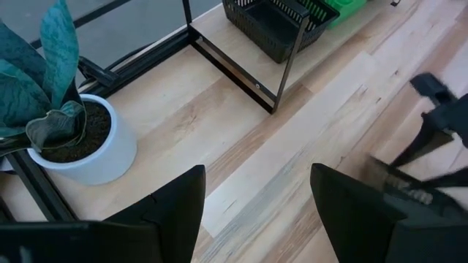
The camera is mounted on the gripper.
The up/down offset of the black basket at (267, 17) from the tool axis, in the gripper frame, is 0.106 metres up.
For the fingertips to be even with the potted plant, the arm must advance 0.144 metres.
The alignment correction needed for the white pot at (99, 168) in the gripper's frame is 0.172 metres left and 0.078 metres down.
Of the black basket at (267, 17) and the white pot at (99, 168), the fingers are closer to the white pot.
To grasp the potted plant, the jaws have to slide left.
